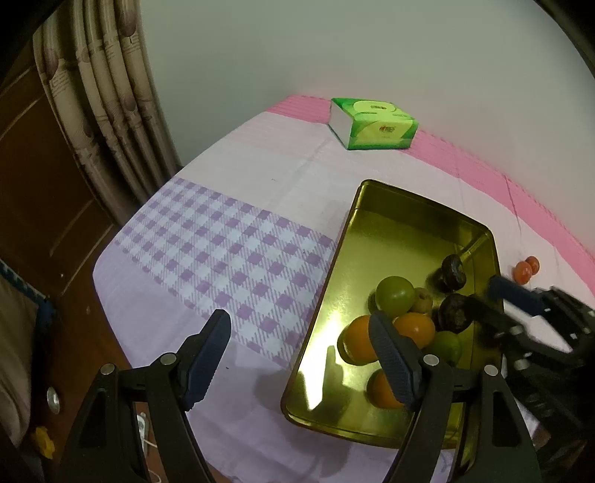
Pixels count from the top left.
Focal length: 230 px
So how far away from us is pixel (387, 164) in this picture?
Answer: roughly 32.7 cm
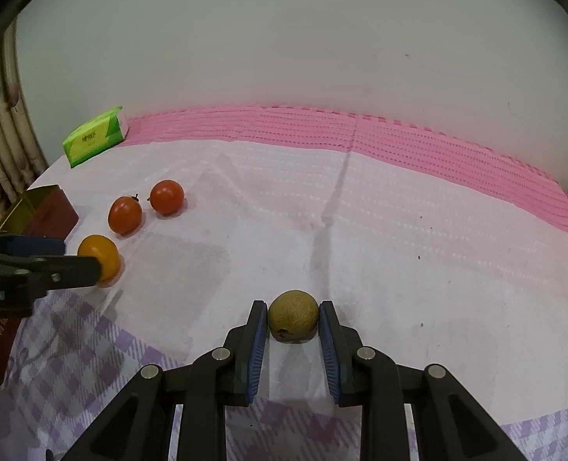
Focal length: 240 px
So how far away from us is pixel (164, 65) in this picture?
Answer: roughly 36.0 cm
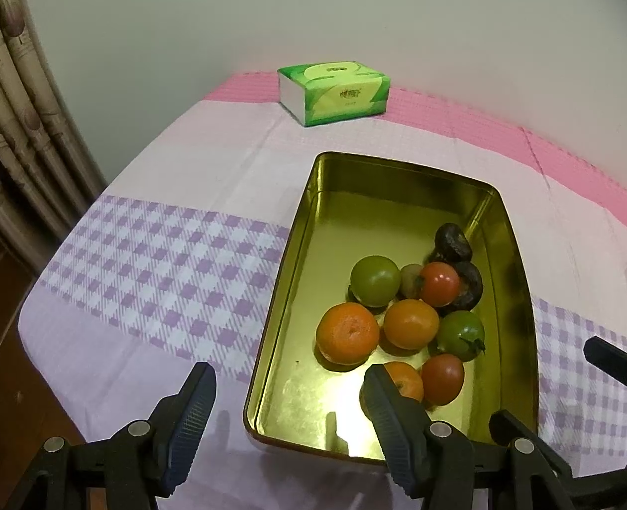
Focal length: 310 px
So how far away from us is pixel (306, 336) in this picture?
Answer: roughly 20.9 cm
